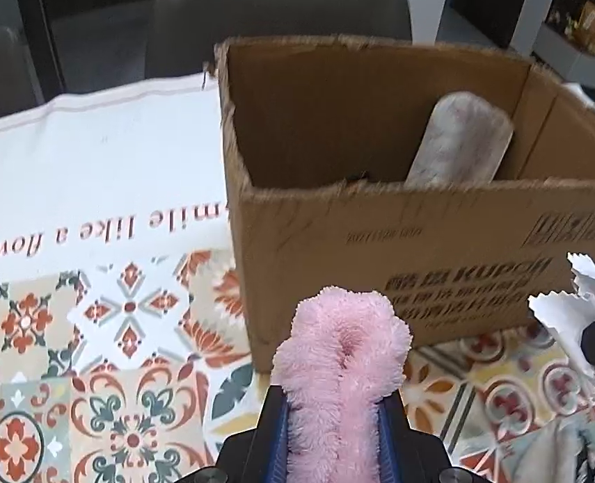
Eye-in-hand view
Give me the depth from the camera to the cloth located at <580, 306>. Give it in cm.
~15.1 cm.
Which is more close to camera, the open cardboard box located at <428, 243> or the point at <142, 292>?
The open cardboard box located at <428, 243>.
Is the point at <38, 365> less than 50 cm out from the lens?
Yes.
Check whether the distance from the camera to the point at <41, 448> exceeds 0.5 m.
No.
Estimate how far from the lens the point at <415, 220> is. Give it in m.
~0.167 m.
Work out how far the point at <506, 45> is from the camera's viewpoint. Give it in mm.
~2440 mm.
